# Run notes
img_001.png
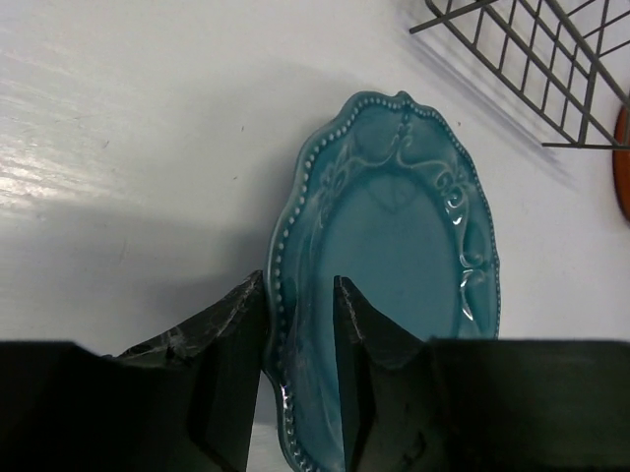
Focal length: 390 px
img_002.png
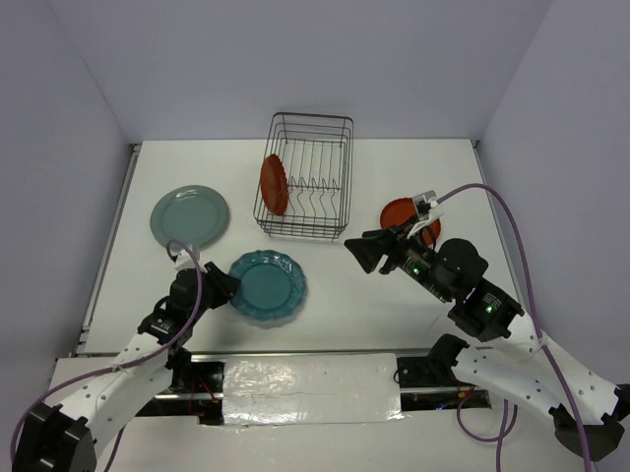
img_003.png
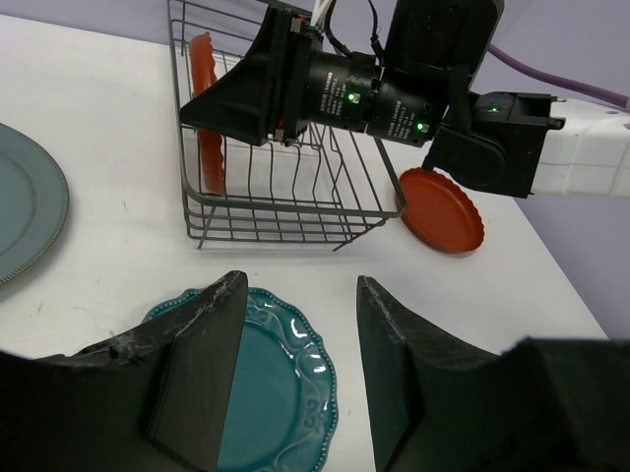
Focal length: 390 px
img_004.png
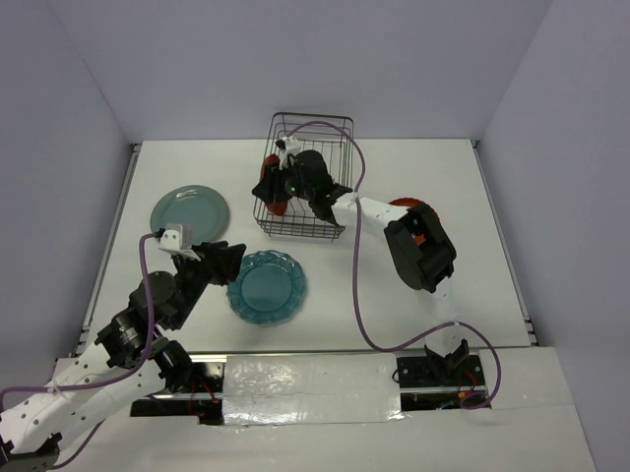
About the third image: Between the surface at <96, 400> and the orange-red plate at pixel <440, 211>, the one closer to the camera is the surface at <96, 400>.
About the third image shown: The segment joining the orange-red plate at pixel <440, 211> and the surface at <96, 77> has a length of 549 millimeters.
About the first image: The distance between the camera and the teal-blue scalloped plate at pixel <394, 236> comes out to 222 millimeters.
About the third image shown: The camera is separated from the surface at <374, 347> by 99 millimeters.
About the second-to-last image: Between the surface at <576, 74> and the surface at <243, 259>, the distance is 714 millimeters.
